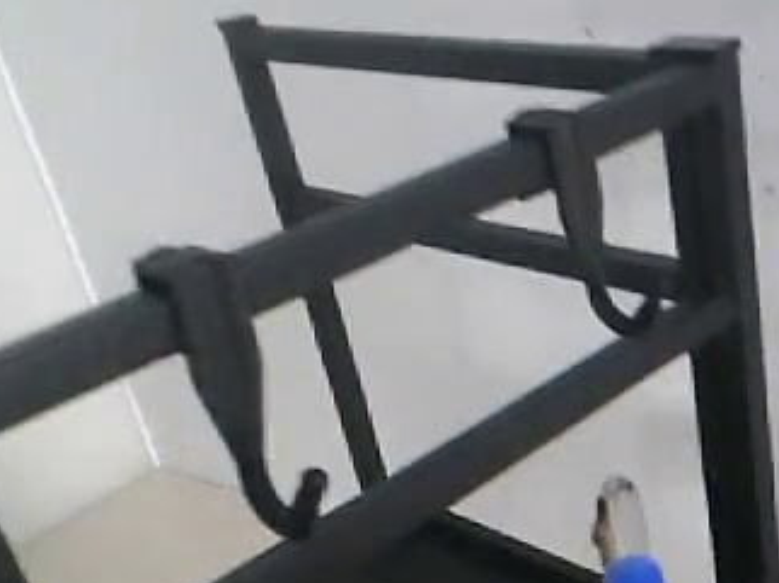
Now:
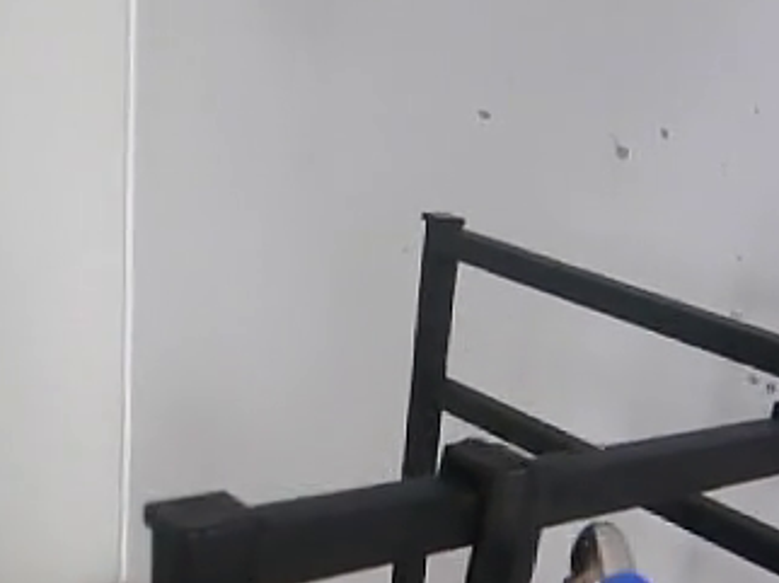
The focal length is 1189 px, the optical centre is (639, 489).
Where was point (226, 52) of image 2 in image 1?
out of view
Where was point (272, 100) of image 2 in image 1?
out of view
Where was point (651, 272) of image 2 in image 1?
[498, 12]
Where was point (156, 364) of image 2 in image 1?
[100, 252]
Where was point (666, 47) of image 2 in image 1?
out of view
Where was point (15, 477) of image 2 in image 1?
hidden
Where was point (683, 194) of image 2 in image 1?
out of view
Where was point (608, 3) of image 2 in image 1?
out of view
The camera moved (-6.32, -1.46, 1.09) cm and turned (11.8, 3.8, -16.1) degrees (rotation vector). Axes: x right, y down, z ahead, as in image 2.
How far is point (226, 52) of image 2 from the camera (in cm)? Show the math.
In image 1: out of view, so can't triangulate
Estimated depth ~ 77.5 cm
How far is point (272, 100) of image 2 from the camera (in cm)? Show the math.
In image 1: out of view, so can't triangulate
Estimated depth ~ 75.7 cm
